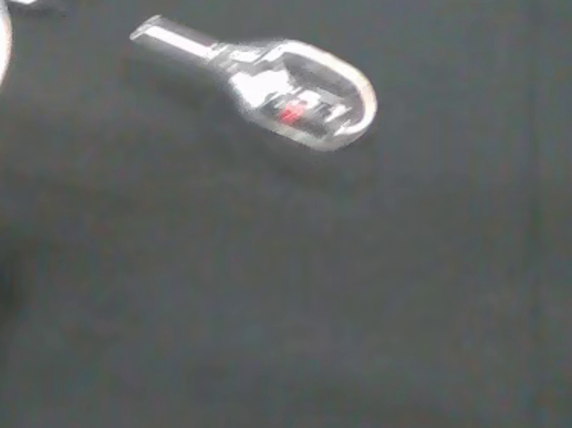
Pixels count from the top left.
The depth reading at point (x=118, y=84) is 396 millimeters.
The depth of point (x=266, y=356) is 338 millimeters.
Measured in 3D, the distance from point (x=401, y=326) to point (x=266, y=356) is 55 millimeters.
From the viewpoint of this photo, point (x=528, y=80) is 439 millimeters away.
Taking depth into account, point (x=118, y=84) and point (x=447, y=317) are 167 millimeters apart.
